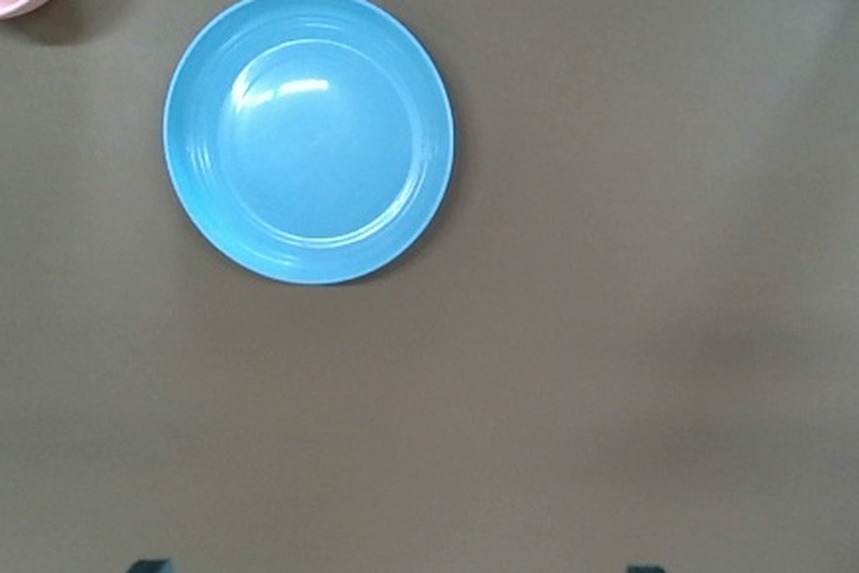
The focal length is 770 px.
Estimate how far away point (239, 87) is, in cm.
53.1
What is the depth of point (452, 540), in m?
0.595
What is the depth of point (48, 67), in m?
0.536
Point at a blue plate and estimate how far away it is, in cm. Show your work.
Location: (308, 134)
Edge pixels: (164, 135), (454, 135)
Span in pixels = 454 - 164 = 290 px
Real span: about 20.0 cm
Depth = focal length * real span / span in pixels = 770 * 20.0 / 290 = 53.1 cm
